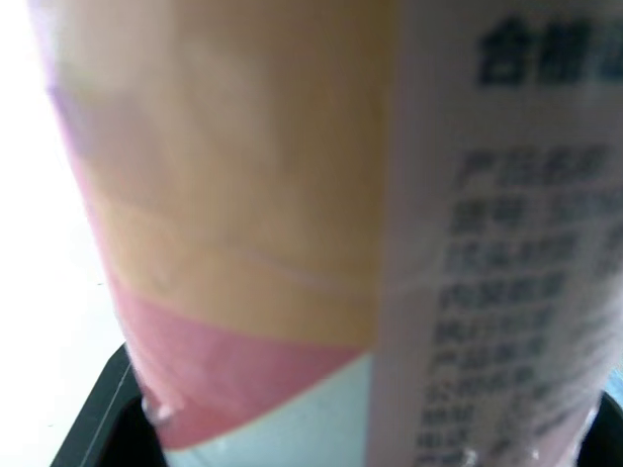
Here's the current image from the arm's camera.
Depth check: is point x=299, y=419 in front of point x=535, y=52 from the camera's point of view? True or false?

False

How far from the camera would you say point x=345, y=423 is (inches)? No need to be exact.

2

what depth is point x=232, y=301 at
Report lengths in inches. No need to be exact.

2

